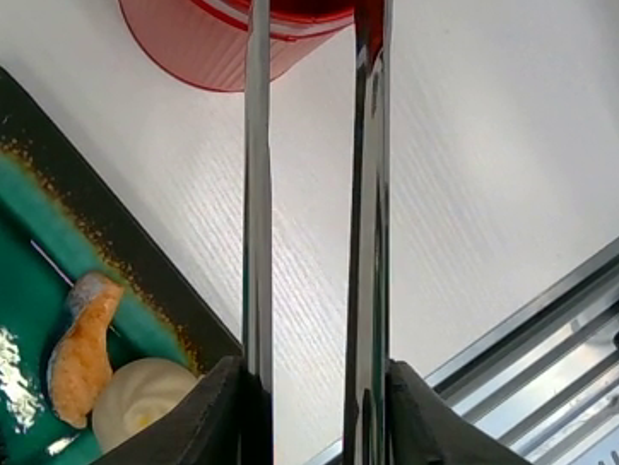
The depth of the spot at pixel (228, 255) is 37 cm.
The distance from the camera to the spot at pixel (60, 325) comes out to 34 cm.
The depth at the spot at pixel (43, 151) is 32 cm.
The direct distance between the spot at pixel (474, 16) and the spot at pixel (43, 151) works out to 25 cm.
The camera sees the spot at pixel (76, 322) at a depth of 33 cm.
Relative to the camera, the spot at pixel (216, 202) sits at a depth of 36 cm.
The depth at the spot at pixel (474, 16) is 40 cm.
